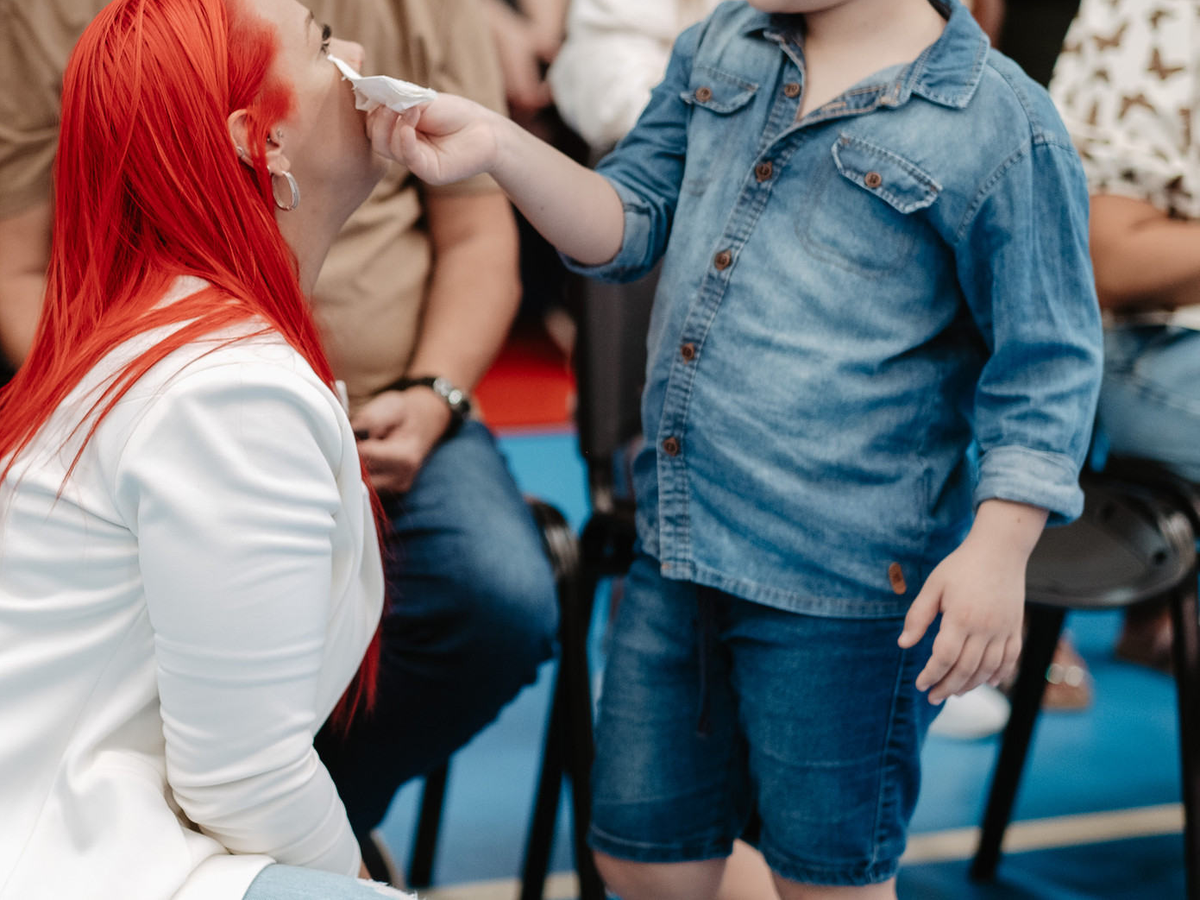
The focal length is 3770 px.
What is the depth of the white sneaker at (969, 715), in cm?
373.6
